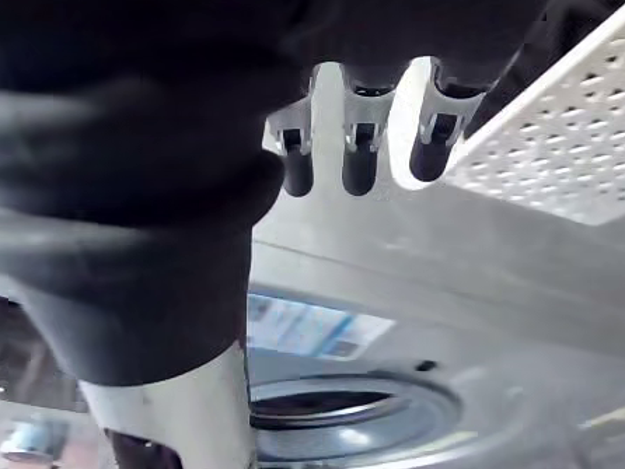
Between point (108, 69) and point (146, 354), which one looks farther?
point (146, 354)

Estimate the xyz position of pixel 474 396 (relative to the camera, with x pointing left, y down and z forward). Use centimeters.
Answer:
(-15.9, 15.9, 39.9)

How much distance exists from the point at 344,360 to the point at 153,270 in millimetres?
278

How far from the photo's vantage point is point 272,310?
26.1cm

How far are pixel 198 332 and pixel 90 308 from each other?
19 millimetres

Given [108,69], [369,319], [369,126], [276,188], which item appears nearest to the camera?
[108,69]

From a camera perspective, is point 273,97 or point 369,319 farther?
point 369,319

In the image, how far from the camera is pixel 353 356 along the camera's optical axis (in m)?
0.318

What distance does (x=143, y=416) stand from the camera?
0.271 feet

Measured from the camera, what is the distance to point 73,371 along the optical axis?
0.077m

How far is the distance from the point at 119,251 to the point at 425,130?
11.3cm

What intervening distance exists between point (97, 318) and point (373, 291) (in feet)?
0.726

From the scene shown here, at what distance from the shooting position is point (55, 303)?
6.7 cm

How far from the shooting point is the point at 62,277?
63mm

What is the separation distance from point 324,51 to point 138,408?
0.075 m

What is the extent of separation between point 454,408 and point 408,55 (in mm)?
416

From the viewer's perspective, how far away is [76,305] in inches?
2.64

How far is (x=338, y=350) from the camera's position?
0.309 meters

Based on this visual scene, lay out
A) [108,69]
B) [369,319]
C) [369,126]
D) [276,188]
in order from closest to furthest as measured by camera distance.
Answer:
[108,69] < [276,188] < [369,126] < [369,319]

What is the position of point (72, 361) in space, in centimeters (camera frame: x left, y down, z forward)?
(4.5, 2.4, 7.6)

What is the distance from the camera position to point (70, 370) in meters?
0.080

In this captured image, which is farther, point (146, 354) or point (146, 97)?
point (146, 354)

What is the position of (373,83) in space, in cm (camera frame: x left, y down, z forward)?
(-1.6, -4.0, 11.8)
